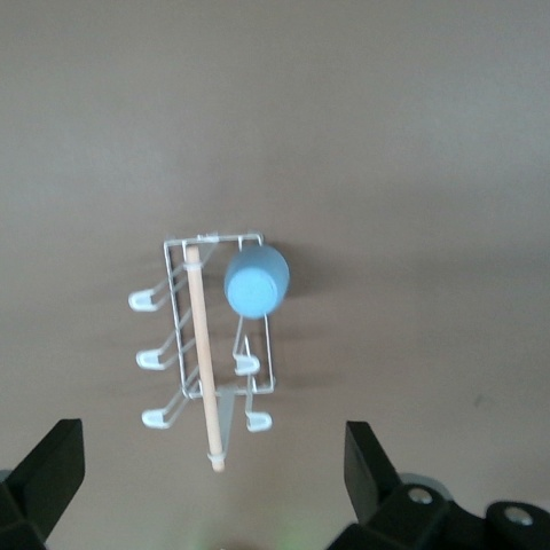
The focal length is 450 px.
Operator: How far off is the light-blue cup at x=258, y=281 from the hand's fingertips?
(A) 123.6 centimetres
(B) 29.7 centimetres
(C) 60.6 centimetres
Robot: B
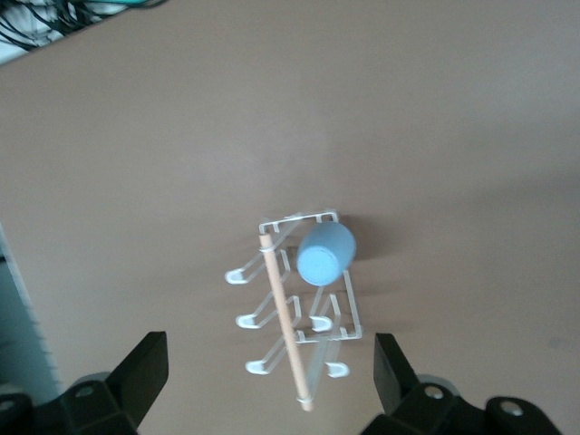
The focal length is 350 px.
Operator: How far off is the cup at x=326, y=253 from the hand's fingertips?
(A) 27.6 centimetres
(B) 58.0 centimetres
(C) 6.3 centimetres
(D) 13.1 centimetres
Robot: A
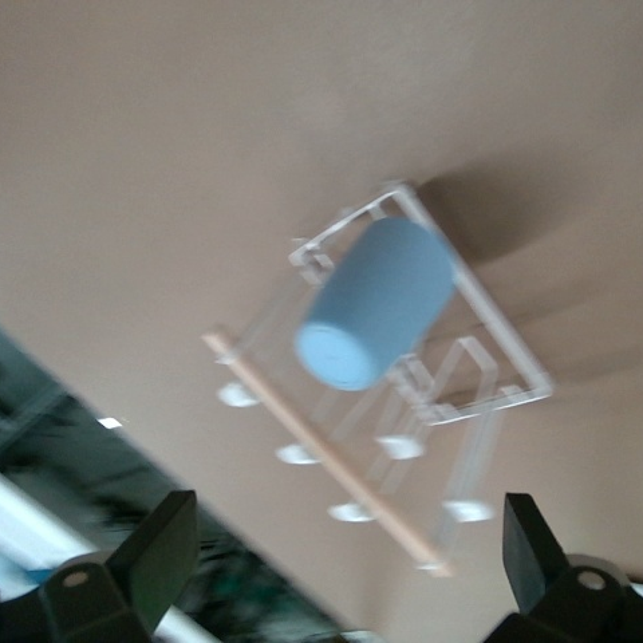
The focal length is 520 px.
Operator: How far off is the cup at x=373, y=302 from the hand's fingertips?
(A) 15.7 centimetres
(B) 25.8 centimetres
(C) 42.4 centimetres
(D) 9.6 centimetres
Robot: A
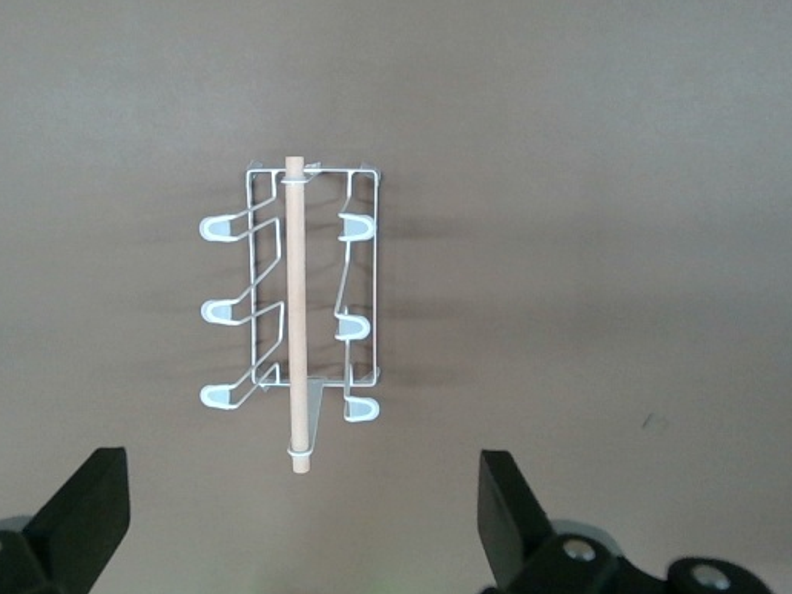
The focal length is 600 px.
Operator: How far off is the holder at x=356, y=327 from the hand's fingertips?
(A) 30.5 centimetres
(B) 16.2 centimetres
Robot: A
